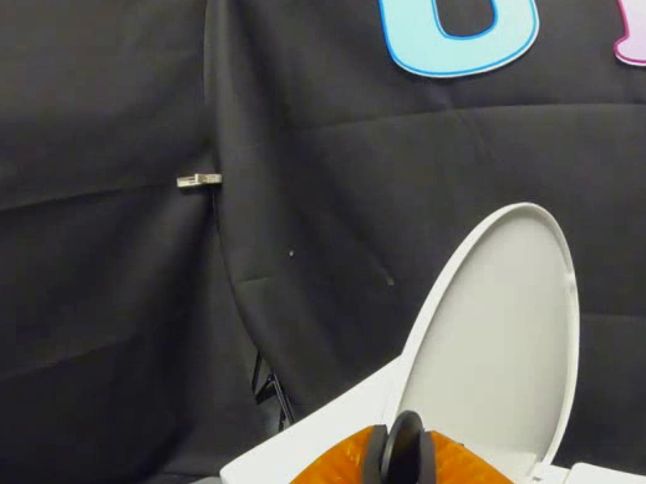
Input: Estimate the camera's range to point (637, 386). Tell me briefly.
Output: Maybe 21.4 inches.
Input: How far does the camera sit from point (627, 470)? Tell me briefly.
Output: Maybe 22.1 inches.
Input: If I'm looking through this camera, how far away is point (615, 1)? Tell me briefly.
Output: The camera is 17.3 inches from point (615, 1).
Input: Depth estimate for point (621, 169), please. Tell me briefly.
Output: The depth is 20.4 inches.
Input: 20 inches: is point (67, 148) farther than that from the camera?
Output: Yes
